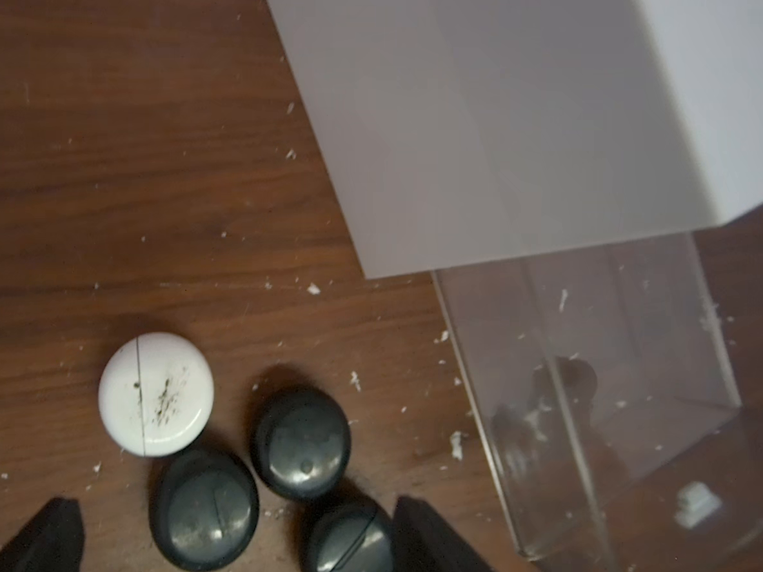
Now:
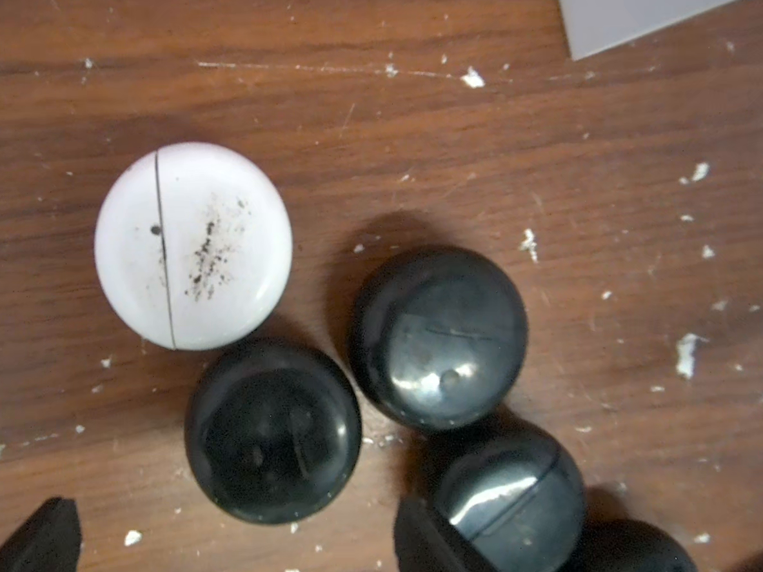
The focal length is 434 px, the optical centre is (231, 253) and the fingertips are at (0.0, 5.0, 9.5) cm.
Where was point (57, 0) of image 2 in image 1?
[80, 253]
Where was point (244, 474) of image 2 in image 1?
[188, 538]
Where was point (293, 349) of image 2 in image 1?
[216, 453]
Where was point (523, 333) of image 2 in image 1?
[348, 437]
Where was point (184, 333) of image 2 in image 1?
[150, 446]
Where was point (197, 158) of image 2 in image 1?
[160, 342]
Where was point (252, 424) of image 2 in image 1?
[191, 504]
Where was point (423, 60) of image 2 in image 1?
[285, 280]
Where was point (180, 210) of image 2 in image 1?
[150, 373]
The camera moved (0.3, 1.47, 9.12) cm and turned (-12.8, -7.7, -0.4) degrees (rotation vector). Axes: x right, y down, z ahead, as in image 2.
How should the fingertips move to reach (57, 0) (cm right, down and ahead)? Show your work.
Same point in image 1: (80, 253)
Lens distortion: small, but non-square pixels can throw off triangulation
Depth ≈ 11.2 cm
Right of the camera ≈ -4.5 cm
Down from the camera ≈ -6.1 cm
Offset = (right, down, depth) - fingertips = (-4.5, -6.1, 11.2) - (0.0, 5.0, 9.5) = (-4.5, -11.1, 1.7) cm
Between the fingers? no
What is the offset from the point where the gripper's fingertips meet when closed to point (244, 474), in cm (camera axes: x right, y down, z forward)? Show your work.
Same point in image 1: (188, 538)
Lens distortion: small, but non-square pixels can throw off triangulation
Depth ≈ 11.0 cm
Right of the camera ≈ 0.3 cm
Down from the camera ≈ 5.2 cm
Offset = (right, down, depth) - fingertips = (0.3, 5.2, 11.0) - (0.0, 5.0, 9.5) = (0.3, 0.2, 1.5) cm
Between the fingers? maybe
